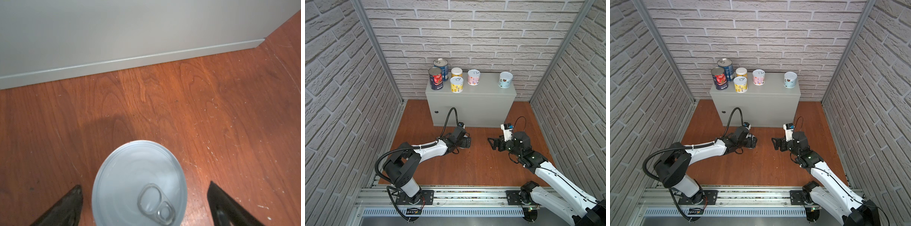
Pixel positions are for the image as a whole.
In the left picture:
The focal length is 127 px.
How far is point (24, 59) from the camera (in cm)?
12.9
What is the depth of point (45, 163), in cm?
14.5
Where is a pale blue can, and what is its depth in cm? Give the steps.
Pixel: (139, 183)
Edges: (94, 183), (185, 183)
Apparent size = 185 − 94 = 91 px
Actual size ≈ 7.5 cm
Distance from the camera = focal length × actual size / apparent size = 127 × 7.5 / 91 = 10.5 cm
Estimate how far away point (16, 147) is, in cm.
14.3
